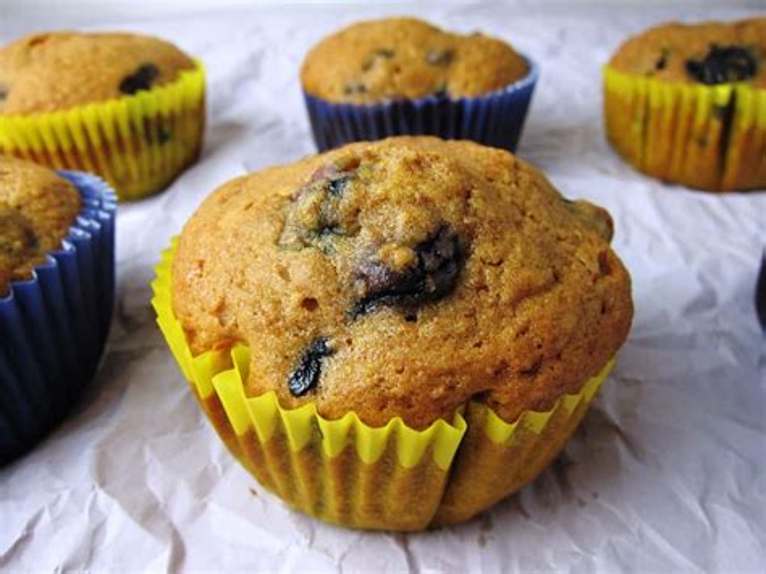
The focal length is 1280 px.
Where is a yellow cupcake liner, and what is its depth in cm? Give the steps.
Pixel: (362, 451)
Opposite edges: (194, 393), (534, 477)
Apparent size = √((534 - 194)² + (477 - 393)²) = 350 px
Actual size ≈ 5.7 cm
Distance = focal length · actual size / apparent size = 1280 · 5.7 / 350 = 20.8 cm
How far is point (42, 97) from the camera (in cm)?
31.0
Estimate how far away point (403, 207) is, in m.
0.205
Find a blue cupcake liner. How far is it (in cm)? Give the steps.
Pixel: (427, 117)
Opposite edges: (312, 125), (527, 109)
Apparent size = √((527 - 312)² + (125 - 109)²) = 216 px
Actual size ≈ 5.4 cm
Distance = focal length · actual size / apparent size = 1280 · 5.4 / 216 = 32.0 cm
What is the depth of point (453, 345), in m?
0.199
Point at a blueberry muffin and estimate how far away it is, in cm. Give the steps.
Pixel: (395, 322)
Opposite edges: (165, 332), (631, 312)
Apparent size = √((631 - 165)² + (332 - 312)²) = 466 px
Actual size ≈ 7.5 cm
Distance = focal length · actual size / apparent size = 1280 · 7.5 / 466 = 20.6 cm
